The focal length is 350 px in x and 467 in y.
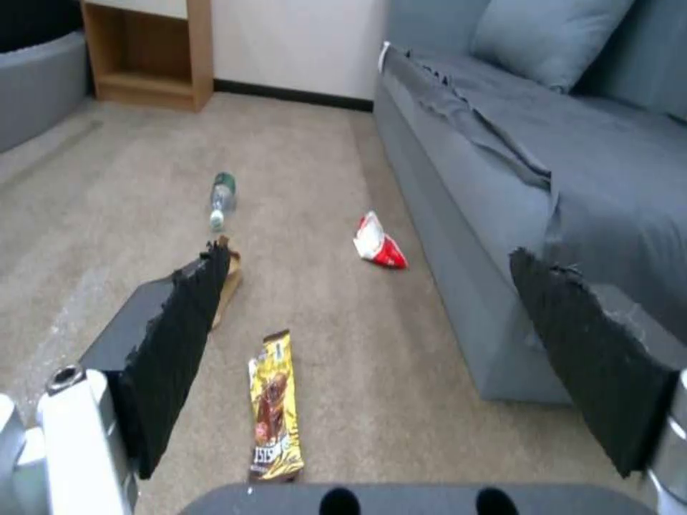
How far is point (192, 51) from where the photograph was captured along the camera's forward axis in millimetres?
1387

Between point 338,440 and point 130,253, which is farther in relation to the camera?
point 130,253

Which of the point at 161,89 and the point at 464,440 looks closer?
the point at 464,440

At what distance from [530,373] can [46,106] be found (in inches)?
58.07

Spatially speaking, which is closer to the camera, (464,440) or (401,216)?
(464,440)

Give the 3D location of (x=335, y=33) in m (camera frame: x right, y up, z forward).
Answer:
(-0.045, 0.823, 1.684)

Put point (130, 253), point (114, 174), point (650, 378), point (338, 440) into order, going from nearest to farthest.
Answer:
point (650, 378) < point (338, 440) < point (130, 253) < point (114, 174)

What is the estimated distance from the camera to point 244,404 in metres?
0.546

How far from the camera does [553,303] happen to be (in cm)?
10.4

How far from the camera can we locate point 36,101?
106.3 cm

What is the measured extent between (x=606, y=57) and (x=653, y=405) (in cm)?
136.6

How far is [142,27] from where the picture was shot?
1.536 m

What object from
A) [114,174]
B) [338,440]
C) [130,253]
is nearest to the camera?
[338,440]

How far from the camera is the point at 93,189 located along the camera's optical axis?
0.921m

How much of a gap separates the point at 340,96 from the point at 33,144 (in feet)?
4.092

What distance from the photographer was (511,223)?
51.0 centimetres

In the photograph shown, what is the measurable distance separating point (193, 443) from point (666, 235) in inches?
26.52

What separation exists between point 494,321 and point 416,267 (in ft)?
1.059

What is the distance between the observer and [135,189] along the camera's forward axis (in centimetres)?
95.3

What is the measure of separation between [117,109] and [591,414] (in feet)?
5.425

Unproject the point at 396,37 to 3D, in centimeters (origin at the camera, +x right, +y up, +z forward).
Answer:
(23.5, 75.6, 157.6)

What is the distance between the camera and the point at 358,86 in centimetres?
178.6

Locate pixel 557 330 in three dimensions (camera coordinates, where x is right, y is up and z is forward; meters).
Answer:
(0.063, -0.016, 0.103)
